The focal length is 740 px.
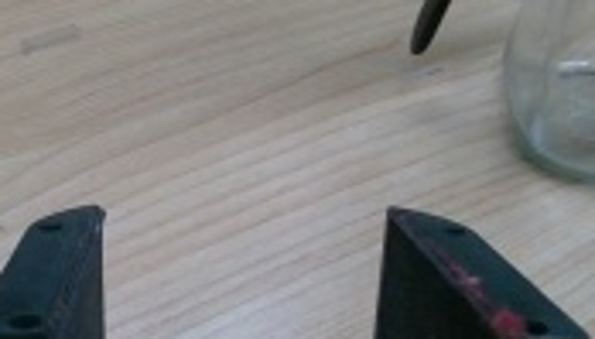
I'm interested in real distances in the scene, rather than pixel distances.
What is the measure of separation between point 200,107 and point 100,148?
0.119ft

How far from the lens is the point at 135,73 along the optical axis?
0.239m

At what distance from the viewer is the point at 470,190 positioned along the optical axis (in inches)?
8.58

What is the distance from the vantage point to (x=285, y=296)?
0.176 m

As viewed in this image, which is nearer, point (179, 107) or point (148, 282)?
point (148, 282)

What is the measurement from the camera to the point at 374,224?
20.1 centimetres

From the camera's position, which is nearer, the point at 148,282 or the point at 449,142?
the point at 148,282

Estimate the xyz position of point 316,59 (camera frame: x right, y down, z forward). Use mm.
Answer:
(5, -37, 261)

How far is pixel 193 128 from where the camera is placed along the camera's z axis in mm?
221

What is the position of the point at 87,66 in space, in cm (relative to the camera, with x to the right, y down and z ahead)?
(-6.9, -3.4, 23.9)

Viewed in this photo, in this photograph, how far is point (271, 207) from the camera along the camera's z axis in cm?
20.0

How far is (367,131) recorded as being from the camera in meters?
0.232

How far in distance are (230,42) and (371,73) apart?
0.049 m

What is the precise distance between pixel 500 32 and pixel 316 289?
0.503 feet

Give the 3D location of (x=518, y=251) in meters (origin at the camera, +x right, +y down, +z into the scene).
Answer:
(0.055, 0.021, 0.201)

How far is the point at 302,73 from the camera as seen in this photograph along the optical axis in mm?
252

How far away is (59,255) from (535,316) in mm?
53

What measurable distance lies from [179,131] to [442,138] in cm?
7.9

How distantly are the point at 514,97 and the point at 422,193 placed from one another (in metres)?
0.045

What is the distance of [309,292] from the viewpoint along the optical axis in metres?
0.178
